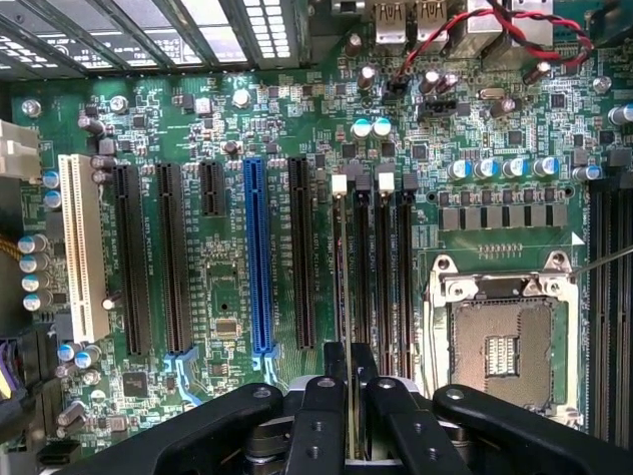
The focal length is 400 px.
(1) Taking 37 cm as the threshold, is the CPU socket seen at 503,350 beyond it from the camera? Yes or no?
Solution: No
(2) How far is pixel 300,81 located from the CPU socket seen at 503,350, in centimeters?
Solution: 16.4 cm
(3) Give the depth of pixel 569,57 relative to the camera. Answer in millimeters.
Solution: 185 mm
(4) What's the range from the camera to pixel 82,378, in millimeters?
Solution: 196 mm
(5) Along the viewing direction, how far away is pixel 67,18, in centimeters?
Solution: 13.5 cm
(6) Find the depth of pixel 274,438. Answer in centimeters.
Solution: 9.9 cm
